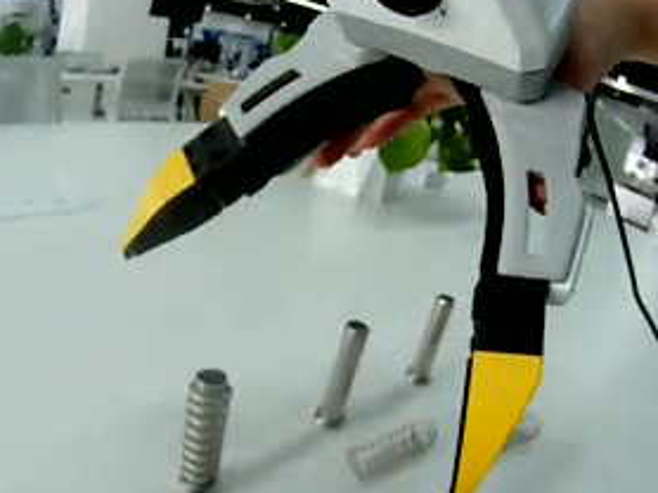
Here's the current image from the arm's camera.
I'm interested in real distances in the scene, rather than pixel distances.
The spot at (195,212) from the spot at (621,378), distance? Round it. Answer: Approximately 15 inches
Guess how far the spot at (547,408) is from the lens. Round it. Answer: Approximately 12 inches
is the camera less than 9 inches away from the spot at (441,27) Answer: Yes
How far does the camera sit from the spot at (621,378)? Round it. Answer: Approximately 15 inches
